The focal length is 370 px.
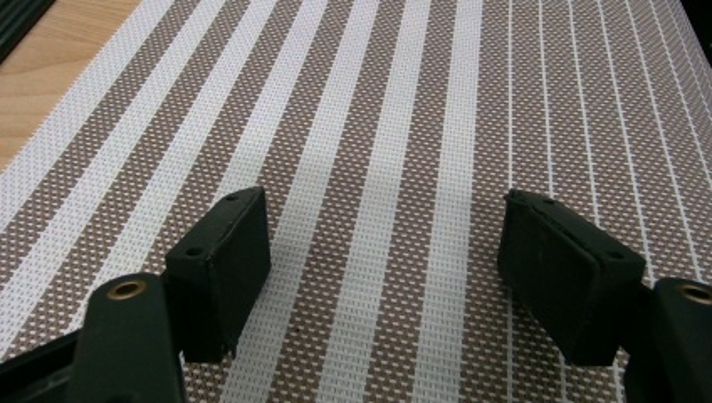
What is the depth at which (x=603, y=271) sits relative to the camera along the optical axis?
0.06 m

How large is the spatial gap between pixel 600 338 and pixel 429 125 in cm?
8.5

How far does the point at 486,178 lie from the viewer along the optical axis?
0.394 feet

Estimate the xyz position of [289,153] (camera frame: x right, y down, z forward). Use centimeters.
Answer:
(-2.2, -1.6, 12.4)

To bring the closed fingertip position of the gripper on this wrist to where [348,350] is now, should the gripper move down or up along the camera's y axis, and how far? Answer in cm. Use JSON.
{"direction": "down", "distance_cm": 3.2}

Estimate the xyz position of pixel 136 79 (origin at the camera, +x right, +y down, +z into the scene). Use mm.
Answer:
(-84, -47, 139)

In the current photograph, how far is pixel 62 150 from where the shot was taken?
12.3 cm

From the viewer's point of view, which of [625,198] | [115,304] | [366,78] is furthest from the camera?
[366,78]

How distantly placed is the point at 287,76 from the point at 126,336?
0.11 meters

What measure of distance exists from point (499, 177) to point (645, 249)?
47 millimetres

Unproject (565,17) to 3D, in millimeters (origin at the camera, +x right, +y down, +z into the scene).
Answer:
(94, -82, 161)

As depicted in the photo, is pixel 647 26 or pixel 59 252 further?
pixel 647 26

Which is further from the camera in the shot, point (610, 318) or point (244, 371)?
point (244, 371)

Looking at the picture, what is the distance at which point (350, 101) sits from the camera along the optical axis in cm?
13.6

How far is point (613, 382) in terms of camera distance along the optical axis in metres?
0.08

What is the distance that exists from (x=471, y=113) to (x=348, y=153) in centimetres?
4.9

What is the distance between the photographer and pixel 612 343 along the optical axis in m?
0.07

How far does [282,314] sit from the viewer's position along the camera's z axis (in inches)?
3.86

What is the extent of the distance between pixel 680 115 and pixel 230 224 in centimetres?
16.3

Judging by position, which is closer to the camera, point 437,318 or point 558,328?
point 558,328

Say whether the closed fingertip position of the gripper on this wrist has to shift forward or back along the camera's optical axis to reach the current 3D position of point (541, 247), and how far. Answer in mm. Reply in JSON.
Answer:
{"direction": "back", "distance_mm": 37}

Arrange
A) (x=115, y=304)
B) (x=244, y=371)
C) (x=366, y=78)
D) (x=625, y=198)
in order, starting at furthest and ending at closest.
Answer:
1. (x=366, y=78)
2. (x=625, y=198)
3. (x=244, y=371)
4. (x=115, y=304)

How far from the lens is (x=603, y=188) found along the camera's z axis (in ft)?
0.39

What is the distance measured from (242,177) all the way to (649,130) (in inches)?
5.71

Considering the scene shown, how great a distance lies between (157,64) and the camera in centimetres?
14.4

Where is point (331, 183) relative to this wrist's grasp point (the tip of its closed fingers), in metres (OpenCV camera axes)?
(-0.016, -0.012, 0.006)

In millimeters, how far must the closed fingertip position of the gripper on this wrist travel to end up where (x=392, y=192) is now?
11
